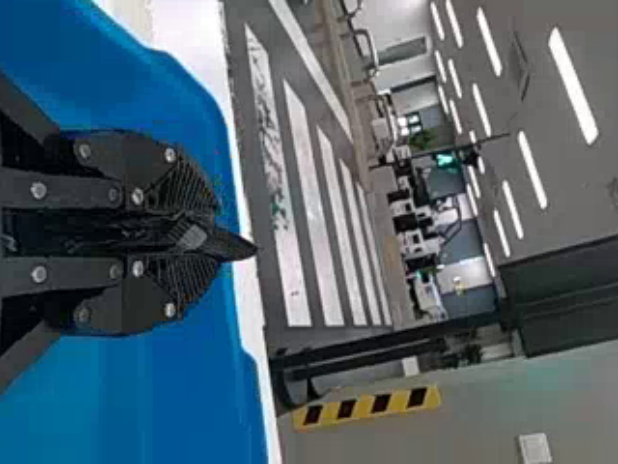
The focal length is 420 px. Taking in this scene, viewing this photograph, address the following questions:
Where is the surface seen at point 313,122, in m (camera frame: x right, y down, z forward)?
(0.063, -1.161, 4.471)

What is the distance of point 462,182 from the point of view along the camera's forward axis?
29.048 feet

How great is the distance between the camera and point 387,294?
638.3 centimetres

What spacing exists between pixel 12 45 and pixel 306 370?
2.234 meters

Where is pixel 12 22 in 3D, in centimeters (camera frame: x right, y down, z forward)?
(-15.7, -11.2, 24.0)

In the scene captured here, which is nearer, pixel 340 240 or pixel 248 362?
pixel 248 362

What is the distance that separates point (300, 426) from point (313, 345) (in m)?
0.679

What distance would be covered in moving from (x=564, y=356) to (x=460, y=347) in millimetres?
9282

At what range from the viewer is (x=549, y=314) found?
130.8cm

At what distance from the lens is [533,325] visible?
1358mm

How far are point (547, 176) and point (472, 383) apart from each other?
14.353 feet

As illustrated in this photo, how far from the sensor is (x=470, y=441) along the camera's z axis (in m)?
1.935

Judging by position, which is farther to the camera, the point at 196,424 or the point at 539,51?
the point at 539,51

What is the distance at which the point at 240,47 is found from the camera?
2935 mm

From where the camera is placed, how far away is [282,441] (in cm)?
208.7

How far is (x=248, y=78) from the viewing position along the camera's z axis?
9.564 ft

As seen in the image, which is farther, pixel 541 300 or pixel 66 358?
pixel 541 300

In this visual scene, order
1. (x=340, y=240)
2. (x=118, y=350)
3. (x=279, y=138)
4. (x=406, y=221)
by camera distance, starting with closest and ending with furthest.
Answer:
(x=118, y=350) → (x=279, y=138) → (x=340, y=240) → (x=406, y=221)

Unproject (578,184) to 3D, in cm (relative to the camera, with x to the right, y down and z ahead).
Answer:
(303.7, -53.5, 441.8)

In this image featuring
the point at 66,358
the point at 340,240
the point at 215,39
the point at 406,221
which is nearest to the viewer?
the point at 66,358

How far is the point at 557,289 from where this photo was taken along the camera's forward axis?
1347 millimetres

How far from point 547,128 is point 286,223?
3872mm

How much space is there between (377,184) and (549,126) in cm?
280.9
